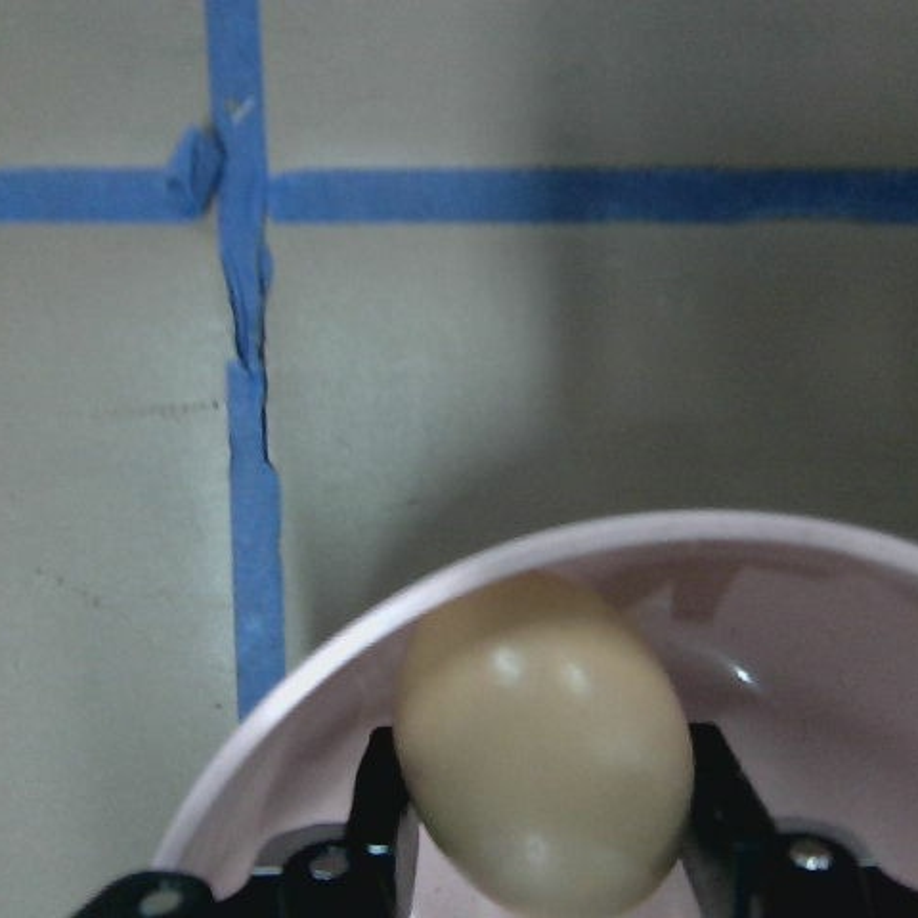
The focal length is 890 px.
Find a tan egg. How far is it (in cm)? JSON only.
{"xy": [542, 735], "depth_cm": 11.9}
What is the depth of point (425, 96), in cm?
16.4
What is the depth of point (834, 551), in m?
0.151
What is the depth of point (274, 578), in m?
0.176
